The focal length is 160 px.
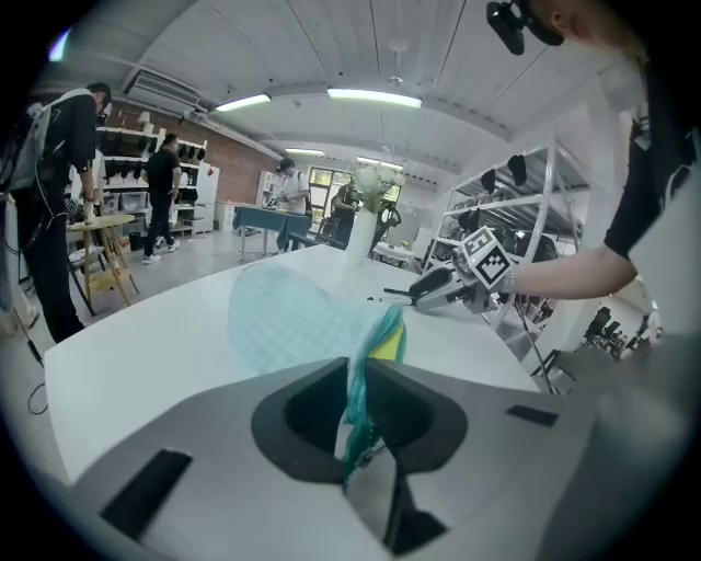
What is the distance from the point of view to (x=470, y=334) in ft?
0.953

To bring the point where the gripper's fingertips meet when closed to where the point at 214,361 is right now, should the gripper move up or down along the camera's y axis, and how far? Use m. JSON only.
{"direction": "down", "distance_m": 0.023}

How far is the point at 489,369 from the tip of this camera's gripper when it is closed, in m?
0.238

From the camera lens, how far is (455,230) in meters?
2.115

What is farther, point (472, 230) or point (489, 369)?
point (472, 230)

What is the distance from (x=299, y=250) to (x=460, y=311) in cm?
52.4

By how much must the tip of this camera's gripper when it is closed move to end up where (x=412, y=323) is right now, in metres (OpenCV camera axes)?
(0.096, 0.028, 0.173)

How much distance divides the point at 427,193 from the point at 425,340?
563.2 cm

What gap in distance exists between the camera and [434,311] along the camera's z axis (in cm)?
35.5

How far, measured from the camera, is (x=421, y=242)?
511.8 centimetres

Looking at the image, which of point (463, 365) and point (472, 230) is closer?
point (463, 365)

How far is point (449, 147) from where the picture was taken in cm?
252.2

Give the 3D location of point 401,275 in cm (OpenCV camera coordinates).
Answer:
(16.8, -1.1, 57.9)

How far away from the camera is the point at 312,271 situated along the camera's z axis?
0.397 m

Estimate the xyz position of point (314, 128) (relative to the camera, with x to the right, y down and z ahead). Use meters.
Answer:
(-0.920, -3.504, 3.025)

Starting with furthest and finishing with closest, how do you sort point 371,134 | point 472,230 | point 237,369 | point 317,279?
point 371,134
point 472,230
point 317,279
point 237,369

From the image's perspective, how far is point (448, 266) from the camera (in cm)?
32.4

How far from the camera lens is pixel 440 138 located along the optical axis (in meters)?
2.347

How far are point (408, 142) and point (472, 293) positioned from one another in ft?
13.504

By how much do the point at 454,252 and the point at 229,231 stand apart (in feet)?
15.604

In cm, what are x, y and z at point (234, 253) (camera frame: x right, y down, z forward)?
(-195.8, -41.0, 236.1)

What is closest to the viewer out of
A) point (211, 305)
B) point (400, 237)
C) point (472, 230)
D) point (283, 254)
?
point (211, 305)

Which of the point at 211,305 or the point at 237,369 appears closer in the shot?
the point at 237,369

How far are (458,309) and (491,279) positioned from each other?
7.64 inches

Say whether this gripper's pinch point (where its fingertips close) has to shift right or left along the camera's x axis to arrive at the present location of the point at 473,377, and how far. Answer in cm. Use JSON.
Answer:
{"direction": "right", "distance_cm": 15.7}

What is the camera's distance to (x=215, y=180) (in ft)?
8.778

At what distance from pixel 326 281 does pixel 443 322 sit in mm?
265
